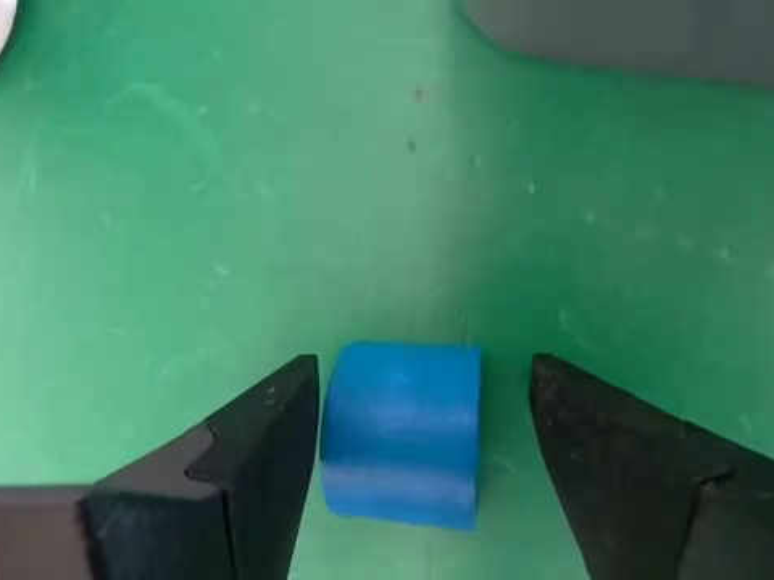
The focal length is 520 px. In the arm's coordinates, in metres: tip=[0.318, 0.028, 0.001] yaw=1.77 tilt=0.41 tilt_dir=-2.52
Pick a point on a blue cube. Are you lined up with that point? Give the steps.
Blue cube: pixel (402, 434)
Going straight down, the gripper lands at: (429, 386)
Offset right in the image ≈ -0.003 m
Offset up in the image ≈ -0.006 m
Image right, in the arm's axes = (cos(yaw), sin(yaw)) = (cos(1.77), sin(1.77)) = (-0.198, 0.980)
Image up, in the arm's axes = (-sin(yaw), cos(yaw)) = (-0.980, -0.198)
Move = offset right × image right + offset up × image up = -0.003 × (-0.198, 0.980) + (-0.006) × (-0.980, -0.198) = (0.006, -0.002) m
New position = tip + move = (0.318, 0.028) + (0.006, -0.002) = (0.324, 0.026) m
Distance to move = √(0.006² + (-0.002)²) = 0.006 m
Lined up (within 0.02 m)? 0.006 < 0.02, so yes
